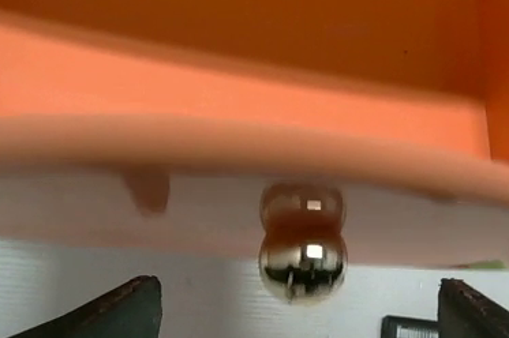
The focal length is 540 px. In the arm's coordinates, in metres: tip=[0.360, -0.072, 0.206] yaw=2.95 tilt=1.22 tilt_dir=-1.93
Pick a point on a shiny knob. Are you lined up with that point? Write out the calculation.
Shiny knob: pixel (303, 252)
Spot straight below the gripper: (296, 290)
Gap right in the picture ≈ -0.007 m
Gap up in the picture ≈ 0.005 m
Picture right, in the arm's axes = (cos(yaw), sin(yaw)) = (cos(2.95), sin(2.95)) = (-0.982, 0.190)
Picture up, in the arm's axes = (-sin(yaw), cos(yaw)) = (-0.190, -0.982)
Move = gap right × picture right + gap up × picture up = -0.007 × (-0.982, 0.190) + 0.005 × (-0.190, -0.982) = (0.006, -0.006) m
Target = tip + move = (0.360, -0.072) + (0.006, -0.006) = (0.366, -0.078) m
Distance to move = √(0.006² + (-0.006)²) = 0.008 m
Lined up (within 0.02 m)? 0.008 < 0.02, so yes
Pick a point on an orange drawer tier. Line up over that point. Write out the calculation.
Orange drawer tier: pixel (105, 60)
Spot straight below the gripper: (296, 290)
Gap right in the picture ≈ -0.057 m
Gap up in the picture ≈ 0.068 m
Picture right, in the arm's axes = (cos(yaw), sin(yaw)) = (cos(2.95), sin(2.95)) = (-0.982, 0.190)
Picture up, in the arm's axes = (-sin(yaw), cos(yaw)) = (-0.190, -0.982)
Move = gap right × picture right + gap up × picture up = -0.057 × (-0.982, 0.190) + 0.068 × (-0.190, -0.982) = (0.043, -0.078) m
Target = tip + move = (0.360, -0.072) + (0.043, -0.078) = (0.403, -0.150) m
Distance to move = √(0.043² + (-0.078)²) = 0.089 m
Lined up already (within 0.02 m)? 0.089 ≥ 0.02, so no
